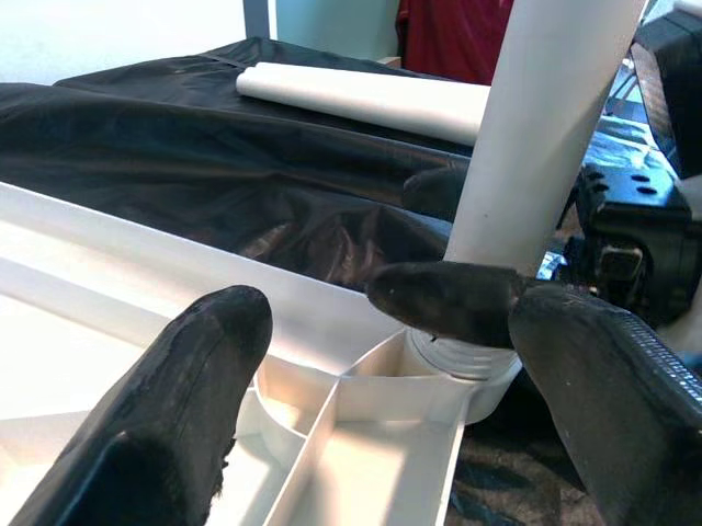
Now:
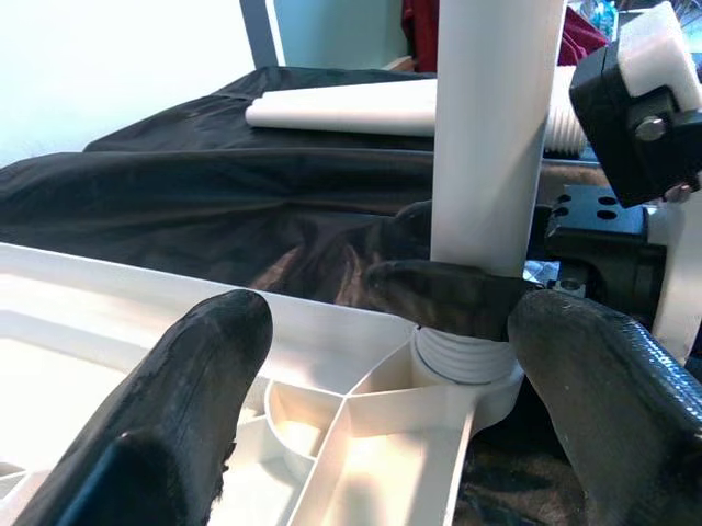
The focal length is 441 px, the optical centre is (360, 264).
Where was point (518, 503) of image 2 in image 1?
[496, 501]
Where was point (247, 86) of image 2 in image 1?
[238, 53]
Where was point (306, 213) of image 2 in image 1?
[296, 189]
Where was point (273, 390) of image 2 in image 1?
hidden
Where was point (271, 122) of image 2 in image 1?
[262, 93]
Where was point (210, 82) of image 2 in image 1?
[196, 43]
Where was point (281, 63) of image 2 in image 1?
[273, 37]
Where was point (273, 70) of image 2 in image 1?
[266, 42]
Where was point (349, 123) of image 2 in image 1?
[345, 107]
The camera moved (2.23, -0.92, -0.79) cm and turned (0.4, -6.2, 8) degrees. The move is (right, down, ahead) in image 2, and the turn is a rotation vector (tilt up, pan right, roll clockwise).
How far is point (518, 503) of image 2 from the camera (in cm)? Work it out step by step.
Match in image 1: (496, 501)
Lens distortion: small
Corrected for the turn = (496, 501) rotated by (-0.4, 6.2, -8) degrees = (585, 490)
Shift in x = 585 − 518 = 67 px
Pixels from centre = 585 − 360 = 225 px
Depth = (focal length × move right − pixels from centre × move ahead) / shift = (441 × 2.23 − 225 × (-0.79)) / 67 = (983.43 − (-177.75)) / 67 = 1161.18 / 67 = 17.3 cm
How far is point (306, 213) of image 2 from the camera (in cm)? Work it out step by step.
Match in image 1: (296, 189)
Lens distortion: small
Corrected for the turn = (296, 189) rotated by (-0.4, 6.2, -8) degrees = (335, 199)
Shift in x = 335 − 306 = 29 px
Pixels from centre = 335 − 360 = -25 px
Depth = (focal length × move right − pixels from centre × move ahead) / shift = (441 × 2.23 − (-25) × (-0.79)) / 29 = (983.43 − 19.75) / 29 = 963.68 / 29 = 33.2 cm
